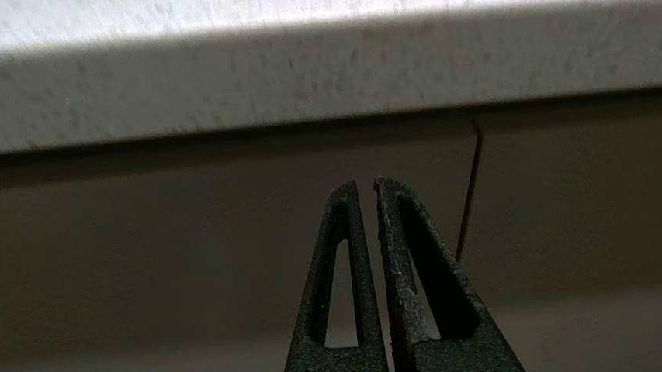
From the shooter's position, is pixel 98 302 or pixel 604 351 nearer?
pixel 98 302

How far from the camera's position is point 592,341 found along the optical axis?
0.330 meters

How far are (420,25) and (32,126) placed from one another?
14.2 centimetres

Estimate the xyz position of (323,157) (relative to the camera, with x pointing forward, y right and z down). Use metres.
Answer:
(0.214, -0.003, -0.012)

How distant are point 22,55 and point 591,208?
0.827 ft

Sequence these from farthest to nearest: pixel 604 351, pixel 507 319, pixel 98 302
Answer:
pixel 604 351
pixel 507 319
pixel 98 302

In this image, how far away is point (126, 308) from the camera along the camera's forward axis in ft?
0.851

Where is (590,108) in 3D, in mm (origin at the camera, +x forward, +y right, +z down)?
(213, 110, -33)

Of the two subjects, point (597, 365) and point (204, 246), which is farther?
point (597, 365)

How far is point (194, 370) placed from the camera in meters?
0.304

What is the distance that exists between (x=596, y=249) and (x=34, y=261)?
284 millimetres

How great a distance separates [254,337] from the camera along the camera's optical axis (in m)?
0.288

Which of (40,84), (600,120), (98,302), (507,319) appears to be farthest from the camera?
(507,319)

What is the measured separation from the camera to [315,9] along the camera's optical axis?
17.8 centimetres

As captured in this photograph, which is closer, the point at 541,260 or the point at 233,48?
the point at 233,48

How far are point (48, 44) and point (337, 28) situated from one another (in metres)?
0.096

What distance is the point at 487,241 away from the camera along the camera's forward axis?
10.11 inches

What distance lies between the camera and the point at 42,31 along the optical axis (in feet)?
0.569

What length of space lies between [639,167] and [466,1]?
0.127 metres

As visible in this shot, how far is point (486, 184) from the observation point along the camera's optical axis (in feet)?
0.765

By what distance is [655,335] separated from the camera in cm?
33.3

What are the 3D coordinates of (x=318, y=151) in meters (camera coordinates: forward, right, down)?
(0.212, -0.005, -0.014)

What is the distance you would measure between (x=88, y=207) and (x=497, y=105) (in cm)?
17.8
